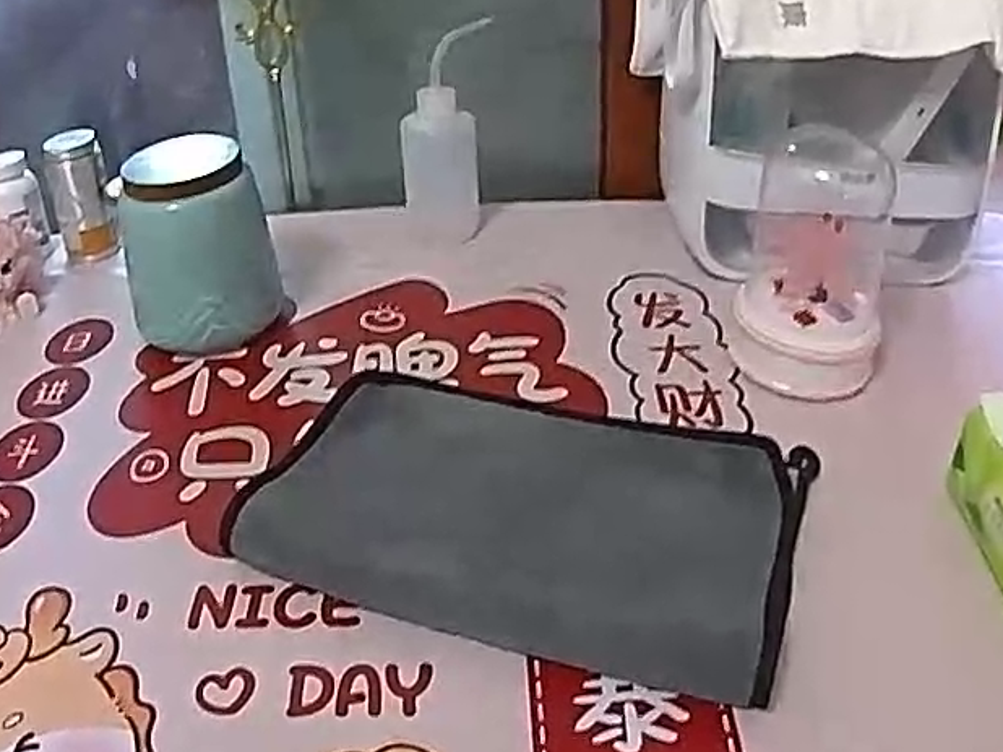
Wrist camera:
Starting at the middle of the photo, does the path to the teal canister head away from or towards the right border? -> Away from
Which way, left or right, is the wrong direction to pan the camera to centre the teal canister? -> Right
